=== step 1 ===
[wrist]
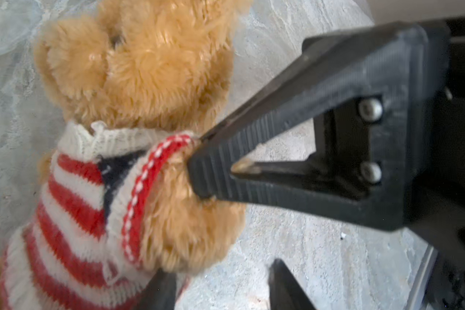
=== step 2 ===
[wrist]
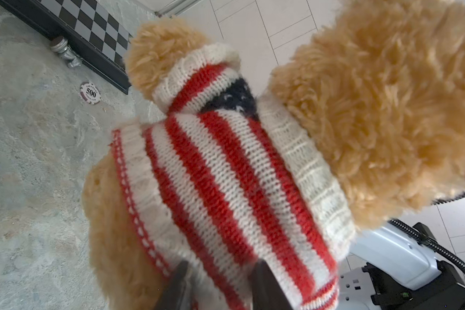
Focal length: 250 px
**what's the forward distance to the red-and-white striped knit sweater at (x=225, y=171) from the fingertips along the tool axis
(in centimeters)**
1.6 centimeters

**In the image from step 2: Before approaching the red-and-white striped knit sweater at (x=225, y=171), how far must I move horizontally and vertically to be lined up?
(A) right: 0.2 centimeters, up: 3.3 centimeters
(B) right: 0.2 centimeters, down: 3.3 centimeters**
(A)

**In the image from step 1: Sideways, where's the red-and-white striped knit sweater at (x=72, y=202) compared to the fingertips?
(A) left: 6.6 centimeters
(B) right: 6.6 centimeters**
(A)

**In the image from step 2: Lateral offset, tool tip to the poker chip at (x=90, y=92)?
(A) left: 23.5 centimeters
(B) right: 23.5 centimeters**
(A)

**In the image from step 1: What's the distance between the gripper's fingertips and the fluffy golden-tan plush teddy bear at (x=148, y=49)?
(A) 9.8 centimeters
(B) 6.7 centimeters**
(A)

